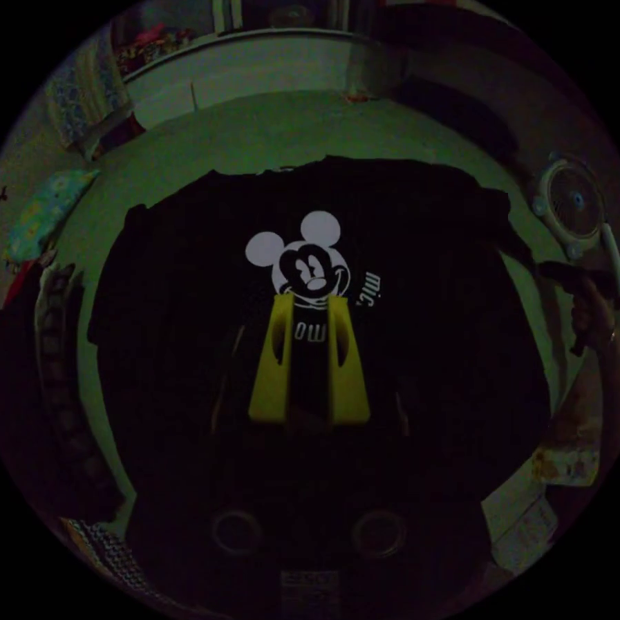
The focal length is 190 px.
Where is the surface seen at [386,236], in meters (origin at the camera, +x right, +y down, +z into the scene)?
(0.111, -0.109, 0.260)

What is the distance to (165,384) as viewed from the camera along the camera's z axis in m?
0.199

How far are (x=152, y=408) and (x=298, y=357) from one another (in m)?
0.211

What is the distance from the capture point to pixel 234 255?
0.256 meters

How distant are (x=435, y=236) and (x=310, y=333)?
246 millimetres

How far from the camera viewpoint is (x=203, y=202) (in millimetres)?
283

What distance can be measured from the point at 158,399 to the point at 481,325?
0.448m

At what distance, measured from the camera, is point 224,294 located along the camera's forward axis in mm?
237

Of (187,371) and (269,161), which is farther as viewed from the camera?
(269,161)

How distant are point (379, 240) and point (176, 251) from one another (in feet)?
1.016

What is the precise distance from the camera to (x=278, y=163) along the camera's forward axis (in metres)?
0.346

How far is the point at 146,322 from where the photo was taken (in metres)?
0.220

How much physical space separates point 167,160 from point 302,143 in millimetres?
440

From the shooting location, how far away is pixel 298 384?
202 mm

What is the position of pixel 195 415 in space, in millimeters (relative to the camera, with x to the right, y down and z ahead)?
(-138, 126, 190)

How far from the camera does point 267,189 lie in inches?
11.29

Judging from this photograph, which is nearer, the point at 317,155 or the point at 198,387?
the point at 198,387

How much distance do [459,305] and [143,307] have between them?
45.5 cm

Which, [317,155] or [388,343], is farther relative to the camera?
[317,155]

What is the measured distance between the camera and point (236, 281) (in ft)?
0.796

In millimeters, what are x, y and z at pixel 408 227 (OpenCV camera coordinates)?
(152, -128, 263)
